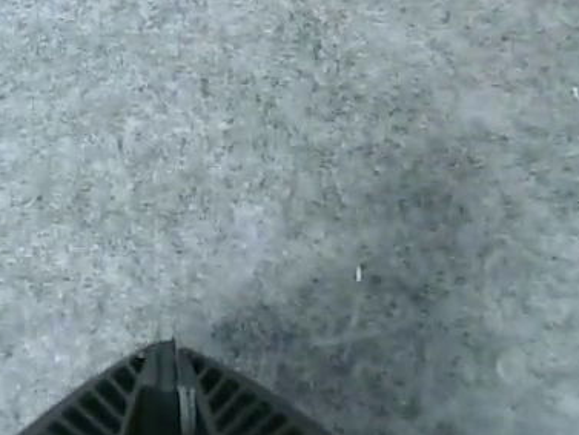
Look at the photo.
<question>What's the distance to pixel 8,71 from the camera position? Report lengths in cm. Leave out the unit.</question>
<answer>19.2</answer>
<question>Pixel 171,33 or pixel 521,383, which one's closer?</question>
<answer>pixel 521,383</answer>
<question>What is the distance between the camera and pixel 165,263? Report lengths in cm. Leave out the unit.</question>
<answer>17.1</answer>
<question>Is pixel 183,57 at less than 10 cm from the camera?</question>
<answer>Nope.</answer>
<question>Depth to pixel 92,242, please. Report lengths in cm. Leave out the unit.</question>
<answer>17.2</answer>
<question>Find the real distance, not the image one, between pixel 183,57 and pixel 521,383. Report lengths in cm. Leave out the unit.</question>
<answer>12.2</answer>
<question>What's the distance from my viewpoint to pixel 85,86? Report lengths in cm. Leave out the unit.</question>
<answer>19.1</answer>
